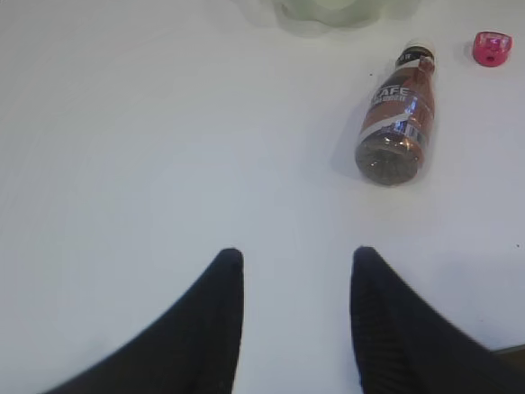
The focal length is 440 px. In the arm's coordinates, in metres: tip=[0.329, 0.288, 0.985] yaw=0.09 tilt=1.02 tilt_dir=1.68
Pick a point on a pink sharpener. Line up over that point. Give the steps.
Pink sharpener: pixel (493, 46)
Spot straight below the gripper: below the picture
Gap right in the picture ≈ 0.205 m
Gap up in the picture ≈ 0.340 m
Picture right, in the arm's axes = (cos(yaw), sin(yaw)) = (cos(0.09), sin(0.09)) = (0.996, 0.090)
Picture up, in the arm's axes = (-sin(yaw), cos(yaw)) = (-0.090, 0.996)
Move = gap right × picture right + gap up × picture up = 0.205 × (0.996, 0.090) + 0.340 × (-0.090, 0.996) = (0.174, 0.357) m
Target = tip + move = (0.329, 0.288) + (0.174, 0.357) = (0.503, 0.645) m
Distance to move = √(0.174² + 0.357²) = 0.397 m
Lined up before moving (within 0.02 m)? 0.397 ≥ 0.02, so no
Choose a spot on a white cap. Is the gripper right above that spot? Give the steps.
White cap: pixel (423, 42)
Spot straight below the gripper: below the picture
Gap right in the picture ≈ 0.127 m
Gap up in the picture ≈ 0.325 m
Picture right, in the arm's axes = (cos(yaw), sin(yaw)) = (cos(0.09), sin(0.09)) = (0.996, 0.090)
Picture up, in the arm's axes = (-sin(yaw), cos(yaw)) = (-0.090, 0.996)
Move = gap right × picture right + gap up × picture up = 0.127 × (0.996, 0.090) + 0.325 × (-0.090, 0.996) = (0.097, 0.335) m
Target = tip + move = (0.329, 0.288) + (0.097, 0.335) = (0.426, 0.623) m
Distance to move = √(0.097² + 0.335²) = 0.349 m
Lined up (within 0.02 m)? 0.349 ≥ 0.02, so no
